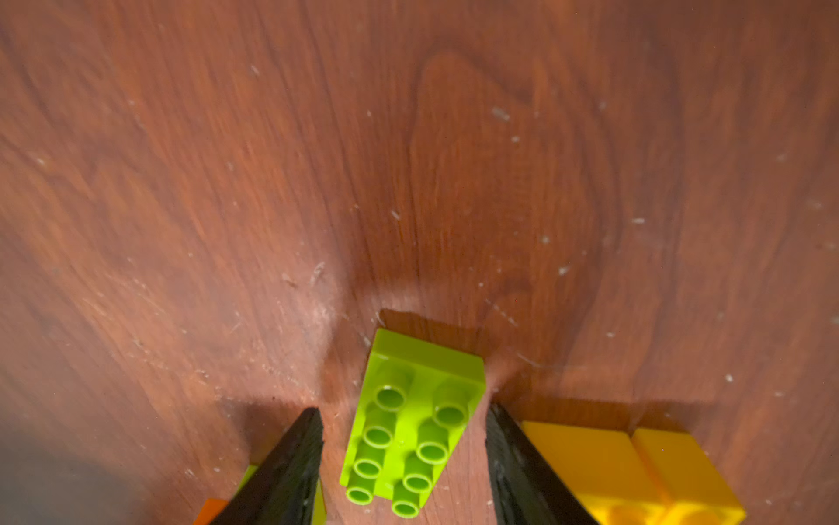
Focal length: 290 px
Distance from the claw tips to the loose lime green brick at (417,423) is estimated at 14 mm.
